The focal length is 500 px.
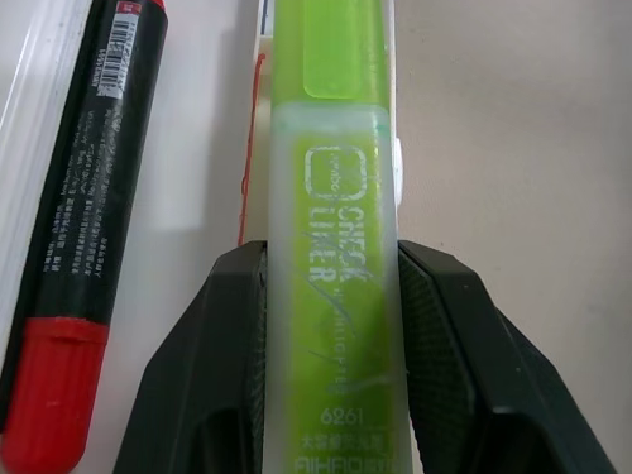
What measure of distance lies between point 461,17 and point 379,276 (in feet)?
0.345

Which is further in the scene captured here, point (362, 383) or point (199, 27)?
point (199, 27)

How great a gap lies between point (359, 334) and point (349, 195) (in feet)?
0.081

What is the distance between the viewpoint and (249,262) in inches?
3.36

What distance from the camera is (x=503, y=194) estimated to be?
136 millimetres

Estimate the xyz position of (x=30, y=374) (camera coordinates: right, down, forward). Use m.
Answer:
(-0.062, 0.030, 0.107)

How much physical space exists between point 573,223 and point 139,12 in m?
0.133

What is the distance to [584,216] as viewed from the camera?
13.8 cm

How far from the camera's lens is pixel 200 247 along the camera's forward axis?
0.126m

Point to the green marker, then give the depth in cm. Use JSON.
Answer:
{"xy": [331, 229], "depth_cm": 8.9}

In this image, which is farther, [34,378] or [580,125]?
[580,125]

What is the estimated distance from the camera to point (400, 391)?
0.272 feet

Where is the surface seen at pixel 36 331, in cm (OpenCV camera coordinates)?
(-6.2, 2.1, 10.9)

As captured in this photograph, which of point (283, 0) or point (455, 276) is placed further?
point (283, 0)

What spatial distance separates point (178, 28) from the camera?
0.144 m

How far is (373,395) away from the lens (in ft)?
0.267

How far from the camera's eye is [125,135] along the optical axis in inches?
4.94

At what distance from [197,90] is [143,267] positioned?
0.052 metres
